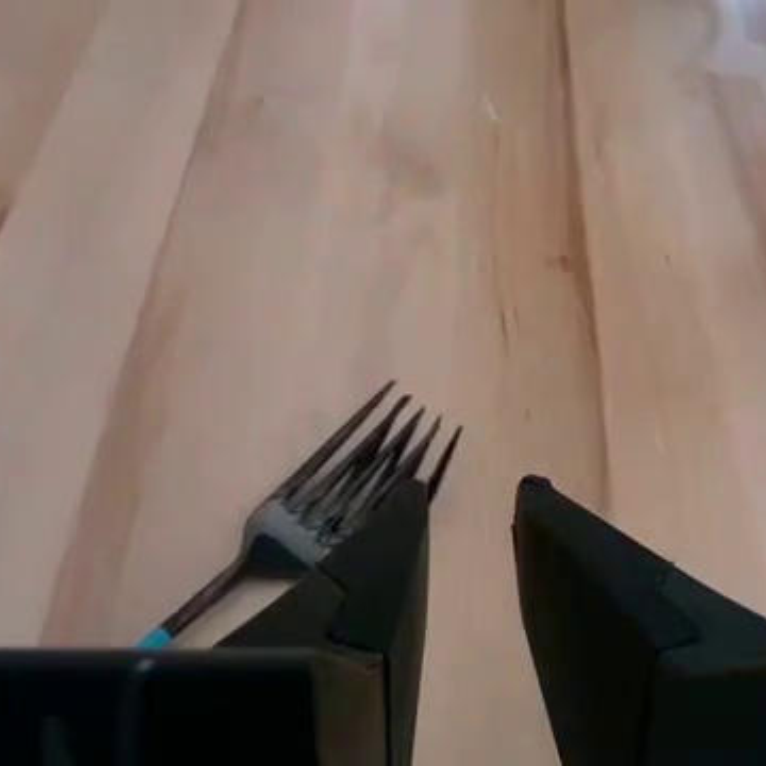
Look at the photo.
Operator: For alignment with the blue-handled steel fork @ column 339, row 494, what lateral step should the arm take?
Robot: Left 0.030 meters
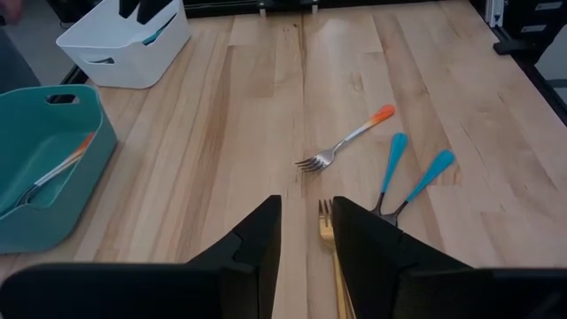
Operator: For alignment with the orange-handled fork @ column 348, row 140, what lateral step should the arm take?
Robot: Right 0.072 meters
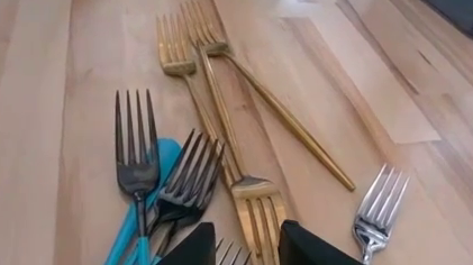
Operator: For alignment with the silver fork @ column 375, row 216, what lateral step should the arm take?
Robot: Right 0.086 meters
